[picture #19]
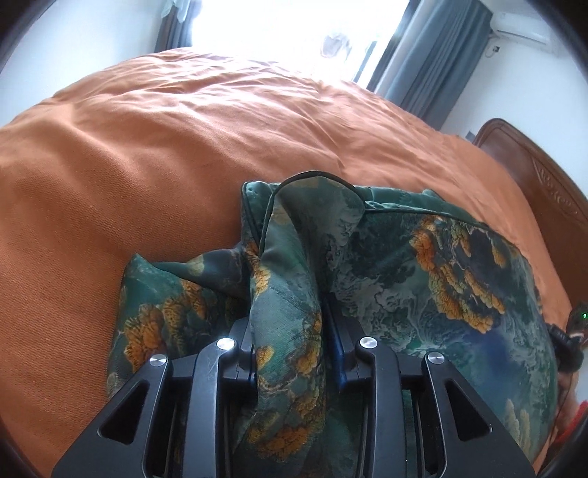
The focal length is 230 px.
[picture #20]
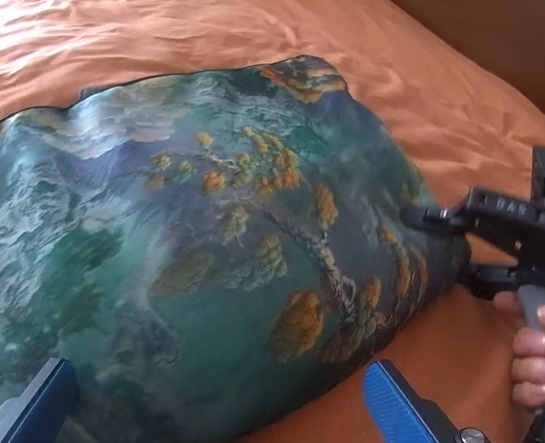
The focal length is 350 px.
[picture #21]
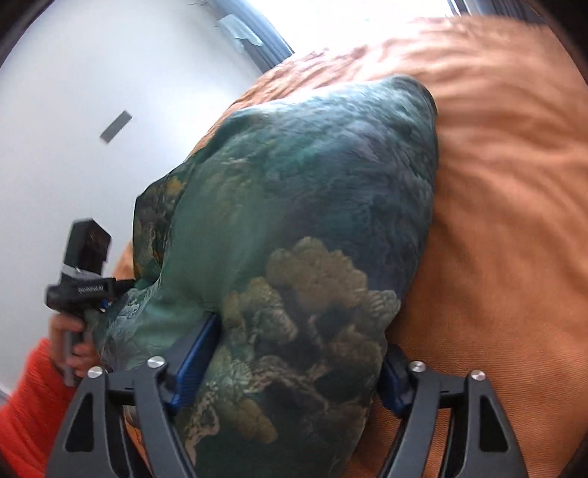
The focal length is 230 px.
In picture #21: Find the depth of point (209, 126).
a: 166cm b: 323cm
a: 166cm

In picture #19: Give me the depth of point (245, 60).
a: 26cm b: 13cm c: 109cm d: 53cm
d: 53cm

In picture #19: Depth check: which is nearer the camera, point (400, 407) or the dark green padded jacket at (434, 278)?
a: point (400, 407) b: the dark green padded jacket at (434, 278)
a: point (400, 407)

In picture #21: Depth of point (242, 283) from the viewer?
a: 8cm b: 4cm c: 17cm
a: 8cm

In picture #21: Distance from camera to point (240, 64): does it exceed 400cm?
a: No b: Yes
a: No

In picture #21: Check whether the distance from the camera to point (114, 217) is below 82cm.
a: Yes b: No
b: No

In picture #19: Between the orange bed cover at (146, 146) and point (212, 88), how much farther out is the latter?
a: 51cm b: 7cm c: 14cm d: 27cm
c: 14cm

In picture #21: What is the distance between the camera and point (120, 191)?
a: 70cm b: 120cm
b: 120cm

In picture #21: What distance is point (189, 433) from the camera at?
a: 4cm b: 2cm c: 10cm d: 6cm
d: 6cm

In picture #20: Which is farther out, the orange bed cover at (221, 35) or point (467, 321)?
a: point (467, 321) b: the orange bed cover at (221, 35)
b: the orange bed cover at (221, 35)

